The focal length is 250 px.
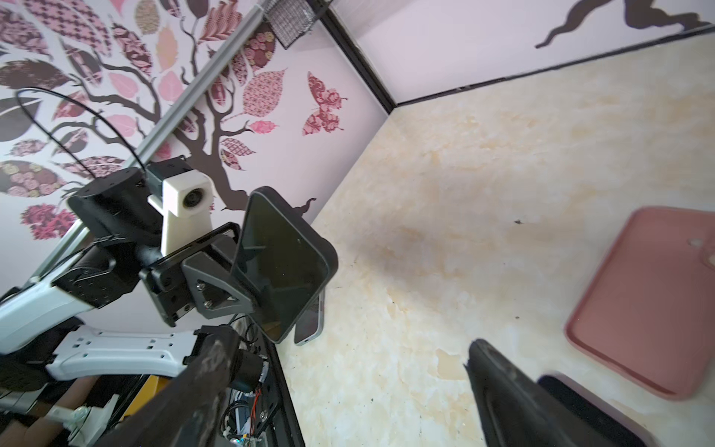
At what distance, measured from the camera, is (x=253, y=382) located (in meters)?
0.47

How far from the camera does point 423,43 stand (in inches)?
24.64

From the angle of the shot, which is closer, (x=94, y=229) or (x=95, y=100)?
(x=94, y=229)

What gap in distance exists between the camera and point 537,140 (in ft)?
1.25

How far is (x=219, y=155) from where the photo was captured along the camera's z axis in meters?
0.69

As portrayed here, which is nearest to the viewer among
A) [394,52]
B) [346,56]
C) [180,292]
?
[180,292]

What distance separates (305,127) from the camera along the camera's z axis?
2.574 ft

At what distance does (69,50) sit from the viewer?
53.0 centimetres

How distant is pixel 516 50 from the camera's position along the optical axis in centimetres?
49.9

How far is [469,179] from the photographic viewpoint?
0.43 meters

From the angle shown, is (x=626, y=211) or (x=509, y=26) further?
(x=509, y=26)

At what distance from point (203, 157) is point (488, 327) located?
723 millimetres

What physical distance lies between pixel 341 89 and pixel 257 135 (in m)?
0.31

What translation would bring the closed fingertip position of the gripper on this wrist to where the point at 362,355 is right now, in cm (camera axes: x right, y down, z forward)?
(2.4, 15.3, 28.7)

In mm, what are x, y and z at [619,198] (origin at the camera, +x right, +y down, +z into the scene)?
(293, -13, 269)

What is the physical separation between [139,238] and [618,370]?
469mm

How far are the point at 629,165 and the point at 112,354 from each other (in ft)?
2.48

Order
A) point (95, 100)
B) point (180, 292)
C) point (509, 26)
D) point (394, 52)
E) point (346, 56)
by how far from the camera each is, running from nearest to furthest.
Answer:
point (180, 292), point (509, 26), point (95, 100), point (394, 52), point (346, 56)

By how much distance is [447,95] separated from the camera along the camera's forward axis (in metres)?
0.64

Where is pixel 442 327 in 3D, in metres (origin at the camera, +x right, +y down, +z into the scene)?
(0.122, 0.139, 0.321)

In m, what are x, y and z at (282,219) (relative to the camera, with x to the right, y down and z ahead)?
(-0.040, 0.004, 0.157)

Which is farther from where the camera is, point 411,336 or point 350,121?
point 350,121

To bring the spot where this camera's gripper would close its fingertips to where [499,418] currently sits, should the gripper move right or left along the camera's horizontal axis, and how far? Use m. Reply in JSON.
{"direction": "right", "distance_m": 0.050}

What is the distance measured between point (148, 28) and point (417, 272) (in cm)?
77.4

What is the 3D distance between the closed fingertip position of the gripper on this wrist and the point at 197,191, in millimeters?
198

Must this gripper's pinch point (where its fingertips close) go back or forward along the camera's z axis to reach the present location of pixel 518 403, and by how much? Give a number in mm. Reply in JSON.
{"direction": "back", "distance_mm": 26}

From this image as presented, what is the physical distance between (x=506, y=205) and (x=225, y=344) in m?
0.50
